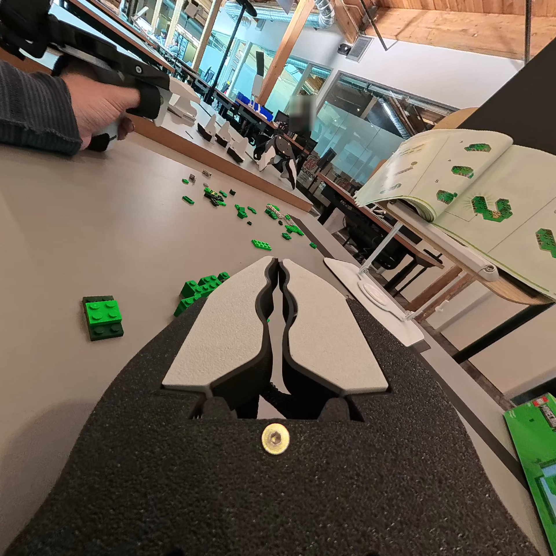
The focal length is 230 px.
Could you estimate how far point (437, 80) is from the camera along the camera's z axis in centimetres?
354.3

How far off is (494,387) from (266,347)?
13.129 feet

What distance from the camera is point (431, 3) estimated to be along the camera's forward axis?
352.9 cm

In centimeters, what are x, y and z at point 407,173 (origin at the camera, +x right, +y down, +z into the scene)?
(22.8, -18.6, 41.3)

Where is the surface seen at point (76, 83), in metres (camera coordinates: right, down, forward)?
(-0.209, -0.202, 0.243)

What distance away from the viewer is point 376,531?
3.8 centimetres

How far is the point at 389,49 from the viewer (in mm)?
4145

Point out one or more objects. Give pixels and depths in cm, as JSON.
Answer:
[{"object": "white book stand", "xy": [376, 298], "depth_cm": 46.1}, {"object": "green box", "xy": [532, 451], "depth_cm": 30.7}, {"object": "grey table", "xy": [90, 228], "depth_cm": 19.8}]

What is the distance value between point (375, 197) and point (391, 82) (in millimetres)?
5200

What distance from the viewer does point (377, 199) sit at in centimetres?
42.1

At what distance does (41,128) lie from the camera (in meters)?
0.221

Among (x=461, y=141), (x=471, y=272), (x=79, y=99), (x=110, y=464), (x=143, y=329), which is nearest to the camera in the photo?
(x=110, y=464)

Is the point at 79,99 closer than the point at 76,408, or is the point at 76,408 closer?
the point at 76,408

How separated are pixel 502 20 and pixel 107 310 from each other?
5.296 m

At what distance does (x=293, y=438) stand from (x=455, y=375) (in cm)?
51.4

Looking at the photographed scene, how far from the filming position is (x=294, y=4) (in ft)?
14.602

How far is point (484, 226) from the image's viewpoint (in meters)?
0.360

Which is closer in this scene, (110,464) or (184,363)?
(110,464)
